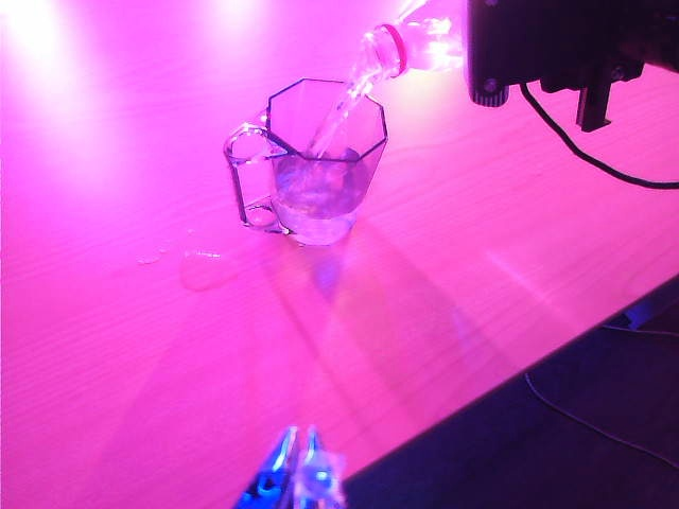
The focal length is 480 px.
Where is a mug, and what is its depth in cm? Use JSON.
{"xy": [300, 193], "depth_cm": 32.1}
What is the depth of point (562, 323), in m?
0.373
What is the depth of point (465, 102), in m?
0.511
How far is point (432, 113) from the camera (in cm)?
49.3
